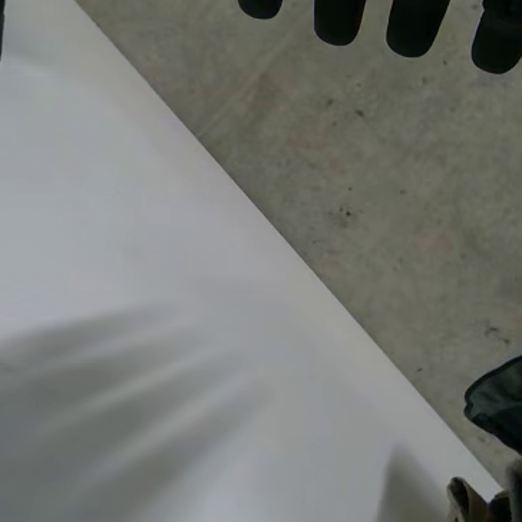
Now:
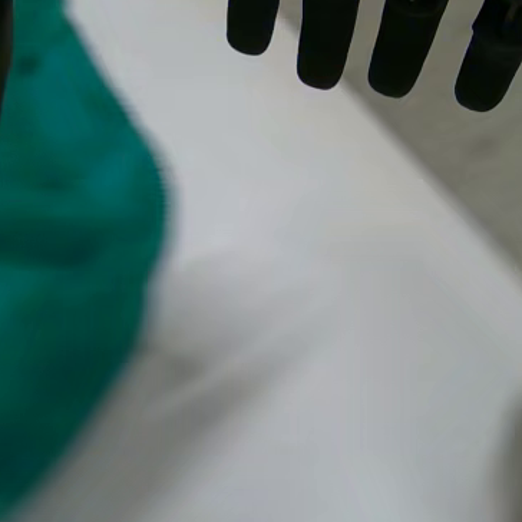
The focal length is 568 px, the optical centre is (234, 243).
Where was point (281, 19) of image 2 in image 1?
[149, 86]
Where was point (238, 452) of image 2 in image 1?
[57, 481]
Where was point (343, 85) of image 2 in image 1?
[209, 153]
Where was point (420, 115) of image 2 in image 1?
[284, 185]
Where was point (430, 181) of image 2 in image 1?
[294, 251]
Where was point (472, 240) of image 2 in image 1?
[336, 309]
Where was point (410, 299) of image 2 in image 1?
[278, 346]
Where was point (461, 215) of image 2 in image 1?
[324, 286]
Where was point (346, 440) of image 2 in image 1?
[206, 483]
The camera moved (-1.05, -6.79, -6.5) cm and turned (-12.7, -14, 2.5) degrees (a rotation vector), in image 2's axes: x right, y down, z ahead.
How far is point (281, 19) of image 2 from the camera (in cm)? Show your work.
Match in image 1: (149, 86)
Lens distortion: small
With the camera's turn undone = (149, 86) rotated by (12.7, 14, -2.5) degrees = (277, -58)
Disparity in y = -58 - 19 = -77 px
Pixels from centre = -58 - 243 = -301 px
Depth = (focal length · move down - pixels from centre · move ahead) / disparity = (568 · (-6.79) - (-301) · (-6.5)) / (-77) = (-3856.72 - 1956.5) / (-77) = -5813.22 / (-77) = 75.5 cm
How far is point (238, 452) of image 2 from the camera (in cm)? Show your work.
Match in image 1: (57, 481)
Lens distortion: small
With the camera's turn undone = (57, 481) rotated by (12.7, 14, -2.5) degrees = (215, 340)
Disparity in y = 340 - 452 = -112 px
Pixels from centre = 340 - 243 = 97 px
Depth = (focal length · move down - pixels from centre · move ahead) / disparity = (568 · (-6.79) - 97 · (-6.5)) / (-112) = (-3856.72 - (-630.5)) / (-112) = -3226.22 / (-112) = 28.8 cm
